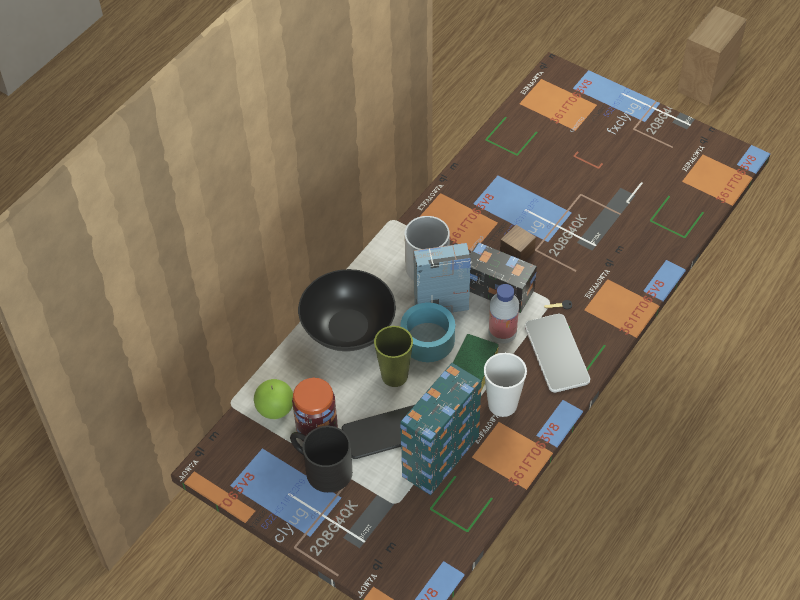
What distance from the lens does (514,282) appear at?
2.598 m

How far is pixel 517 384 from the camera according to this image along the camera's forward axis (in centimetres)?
242.8

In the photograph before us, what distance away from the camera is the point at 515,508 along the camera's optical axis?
2430 mm

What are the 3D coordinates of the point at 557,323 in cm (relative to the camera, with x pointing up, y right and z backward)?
(-4.3, 28.8, -262.4)

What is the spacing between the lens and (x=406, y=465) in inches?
94.71

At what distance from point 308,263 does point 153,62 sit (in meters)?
1.112

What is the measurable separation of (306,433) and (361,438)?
0.099 meters

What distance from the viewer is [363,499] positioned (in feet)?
7.961

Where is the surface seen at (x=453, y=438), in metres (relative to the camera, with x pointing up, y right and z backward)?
(-0.229, 0.088, -2.376)

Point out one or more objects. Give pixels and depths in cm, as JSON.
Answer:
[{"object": "mug", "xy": [326, 457], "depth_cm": 247.1}, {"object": "box", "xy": [440, 428], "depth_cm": 229.5}]

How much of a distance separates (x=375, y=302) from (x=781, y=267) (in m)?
1.392

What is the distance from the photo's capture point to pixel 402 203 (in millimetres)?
3572

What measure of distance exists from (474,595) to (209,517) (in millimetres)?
618

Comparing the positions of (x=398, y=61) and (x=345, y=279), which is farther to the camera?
(x=398, y=61)

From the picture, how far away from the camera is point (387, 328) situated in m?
2.503

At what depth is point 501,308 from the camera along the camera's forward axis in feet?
8.313

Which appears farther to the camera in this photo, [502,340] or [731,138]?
[731,138]

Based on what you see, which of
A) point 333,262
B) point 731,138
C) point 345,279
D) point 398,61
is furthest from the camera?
point 333,262
